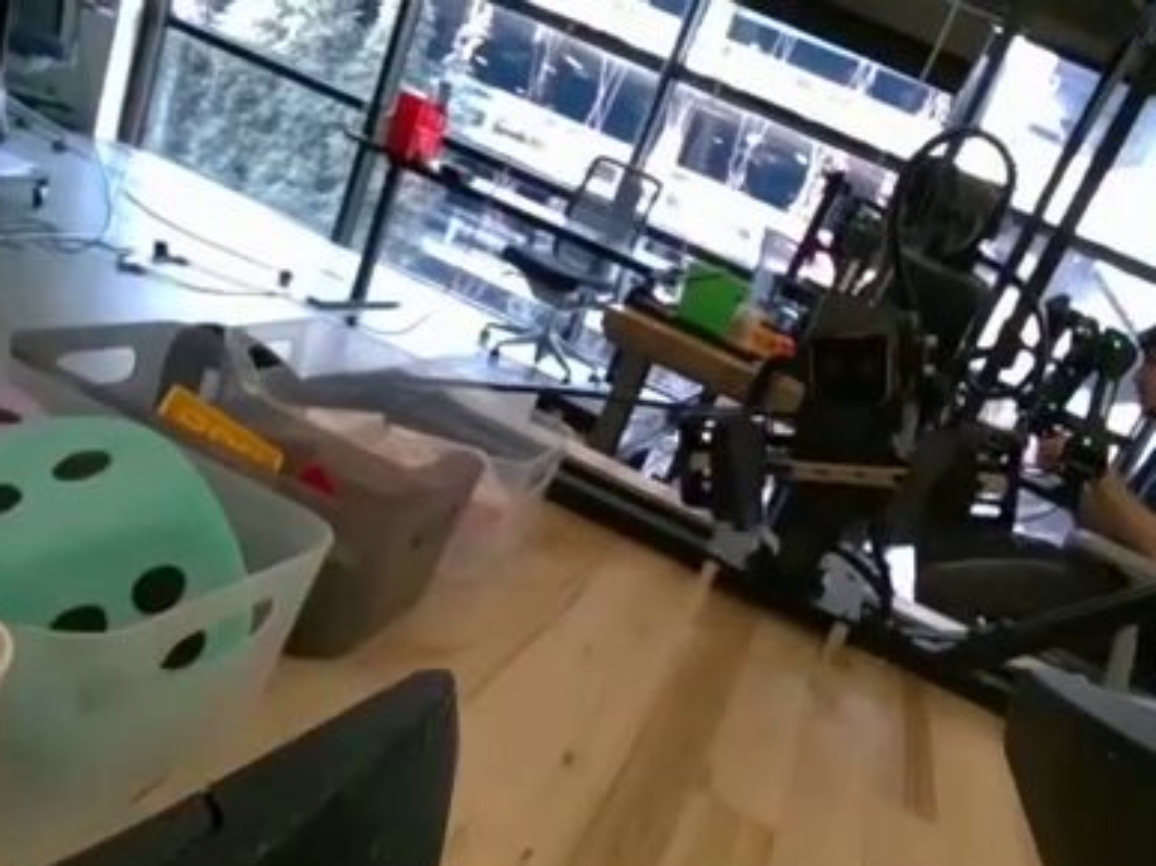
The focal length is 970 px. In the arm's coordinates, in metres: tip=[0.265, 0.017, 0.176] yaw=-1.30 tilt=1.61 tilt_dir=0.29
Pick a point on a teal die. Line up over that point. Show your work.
Teal die: at (61, 521)
Going straight down, the gripper lands: below the image
Error right in the image ≈ -0.161 m
Error up in the image ≈ 0.171 m
Image right, in the arm's axes = (cos(yaw), sin(yaw)) = (cos(-1.30), sin(-1.30)) = (0.267, -0.964)
Image up, in the arm's axes = (-sin(yaw), cos(yaw)) = (0.964, 0.267)
Move = error right * image right + error up * image up = -0.161 * (0.267, -0.964) + 0.171 * (0.964, 0.267) = (0.122, 0.201) m
Goal = tip + move = (0.265, 0.017) + (0.122, 0.201) = (0.387, 0.218) m
Distance to move = sqrt(0.122^2 + 0.201^2) = 0.235 m
Lined up before moving (within 0.02 m)? 0.235 >= 0.02, so no
